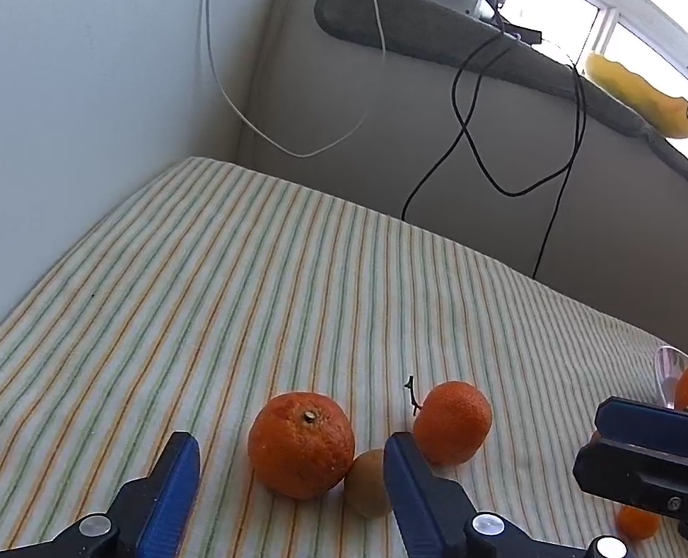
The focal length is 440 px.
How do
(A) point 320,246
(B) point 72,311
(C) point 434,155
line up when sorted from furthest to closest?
(C) point 434,155
(A) point 320,246
(B) point 72,311

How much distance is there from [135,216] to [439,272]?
209 millimetres

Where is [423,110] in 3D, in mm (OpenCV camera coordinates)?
(95, -196, 472)

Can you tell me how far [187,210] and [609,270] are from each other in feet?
1.875

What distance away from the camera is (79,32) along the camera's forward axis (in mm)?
146

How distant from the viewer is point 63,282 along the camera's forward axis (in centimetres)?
18.6

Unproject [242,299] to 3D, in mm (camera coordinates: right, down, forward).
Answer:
(-52, 10, 219)

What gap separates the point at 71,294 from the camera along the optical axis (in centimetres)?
18.2

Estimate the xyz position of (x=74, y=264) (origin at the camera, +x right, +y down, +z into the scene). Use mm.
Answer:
(-140, -11, 197)

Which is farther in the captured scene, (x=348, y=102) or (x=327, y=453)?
(x=348, y=102)

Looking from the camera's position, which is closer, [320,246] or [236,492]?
[236,492]

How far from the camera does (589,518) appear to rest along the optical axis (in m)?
0.176

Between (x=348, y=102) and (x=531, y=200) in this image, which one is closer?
(x=348, y=102)

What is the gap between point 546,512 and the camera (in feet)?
0.569

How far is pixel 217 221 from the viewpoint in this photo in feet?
0.877

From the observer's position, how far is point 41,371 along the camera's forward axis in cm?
14.4

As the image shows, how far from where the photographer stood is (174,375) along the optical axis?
169mm

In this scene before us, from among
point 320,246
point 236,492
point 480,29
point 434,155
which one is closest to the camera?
point 236,492

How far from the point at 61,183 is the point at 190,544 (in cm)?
17.7

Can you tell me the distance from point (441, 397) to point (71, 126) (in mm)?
213

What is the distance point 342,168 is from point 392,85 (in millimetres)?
121

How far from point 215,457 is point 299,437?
3.7 cm

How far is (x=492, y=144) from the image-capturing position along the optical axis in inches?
19.02
